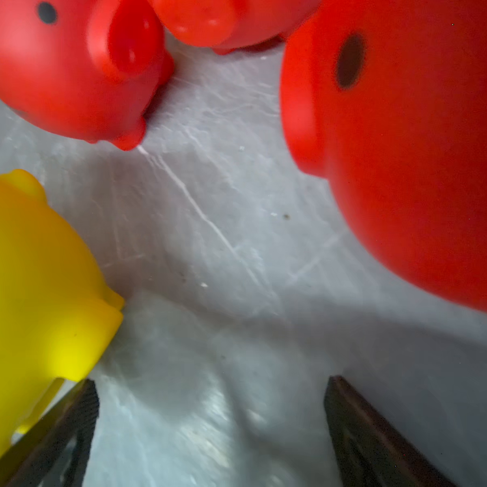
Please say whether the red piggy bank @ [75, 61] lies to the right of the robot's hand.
No
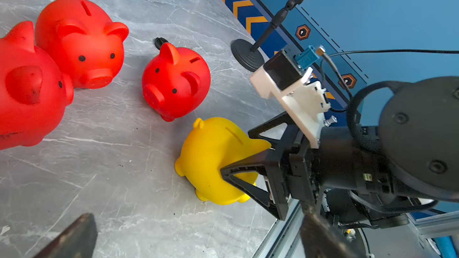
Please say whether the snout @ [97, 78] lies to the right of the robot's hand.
No
